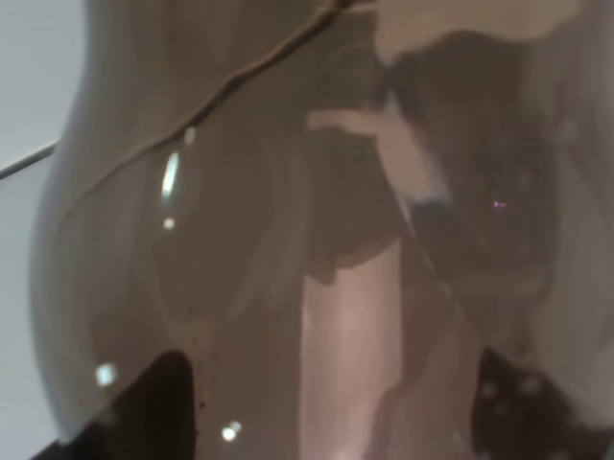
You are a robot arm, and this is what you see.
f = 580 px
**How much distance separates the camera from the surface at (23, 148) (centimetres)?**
About 33.5 cm.

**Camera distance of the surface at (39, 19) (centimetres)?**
About 34.7 cm.

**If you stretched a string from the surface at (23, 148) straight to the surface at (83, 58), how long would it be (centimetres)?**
About 6.1 cm, straight-line.

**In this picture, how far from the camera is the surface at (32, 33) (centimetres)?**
Around 34.5 cm.

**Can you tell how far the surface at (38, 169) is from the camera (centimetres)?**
About 32.4 cm from the camera.

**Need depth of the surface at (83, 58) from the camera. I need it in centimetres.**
Around 33.7 cm.

